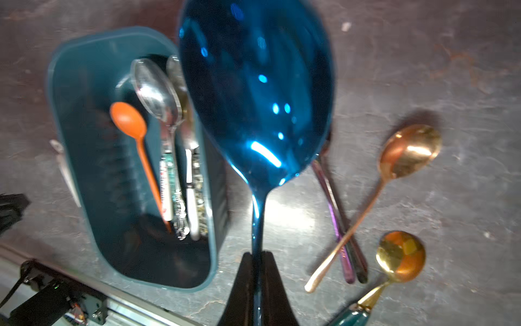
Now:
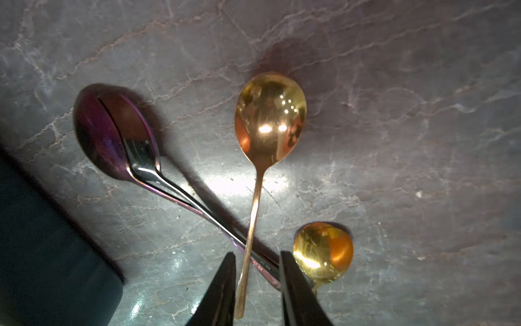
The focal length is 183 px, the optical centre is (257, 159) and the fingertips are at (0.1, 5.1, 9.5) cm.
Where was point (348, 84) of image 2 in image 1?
[461, 146]
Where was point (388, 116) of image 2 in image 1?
[481, 173]
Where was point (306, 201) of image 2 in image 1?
[401, 213]
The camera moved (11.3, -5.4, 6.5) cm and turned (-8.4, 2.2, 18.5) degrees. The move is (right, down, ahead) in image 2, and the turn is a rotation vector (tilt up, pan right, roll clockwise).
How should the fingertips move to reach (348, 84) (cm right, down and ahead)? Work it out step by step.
Same point in image 1: (461, 146)
Lens distortion: small
With the camera's turn undone = (461, 146) rotated by (8.4, -2.2, -18.5) degrees = (436, 56)
Parallax in x = 436 - 348 = 88 px
Pixels from centre = 436 - 257 = 179 px
Depth = (focal length × move right - pixels from centre × move ahead) / parallax = (183 × 11.3 - 179 × 6.5) / 88 = (2067.9 - 1163.5) / 88 = 904.4 / 88 = 10.3 cm
Right of the camera ≈ 5.1 cm
Down from the camera ≈ -4.0 cm
Offset = (right, down, depth) - fingertips = (5.1, -4.0, 10.3) - (0.1, 5.1, 9.5) = (5.0, -9.1, 0.8) cm
Between the fingers? no
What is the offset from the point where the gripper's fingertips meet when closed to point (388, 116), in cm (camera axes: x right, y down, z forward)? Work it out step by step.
Same point in image 1: (481, 173)
Lens distortion: small
With the camera's turn undone = (481, 173) rotated by (8.4, -2.2, -18.5) degrees = (459, 77)
Parallax in x = 459 - 388 = 71 px
Pixels from centre = 459 - 257 = 202 px
Depth = (focal length × move right - pixels from centre × move ahead) / parallax = (183 × 11.3 - 202 × 6.5) / 71 = (2067.9 - 1313) / 71 = 754.9 / 71 = 10.6 cm
Right of the camera = (x - centre x) × depth / focal length = (388 - 257) × 10.6 / 183 = 7.6 cm
Down from the camera = (y - centre y) × depth / focal length = (116 - 159) × 10.6 / 183 = -2.5 cm
Offset = (right, down, depth) - fingertips = (7.6, -2.5, 10.6) - (0.1, 5.1, 9.5) = (7.5, -7.6, 1.1) cm
Between the fingers? no
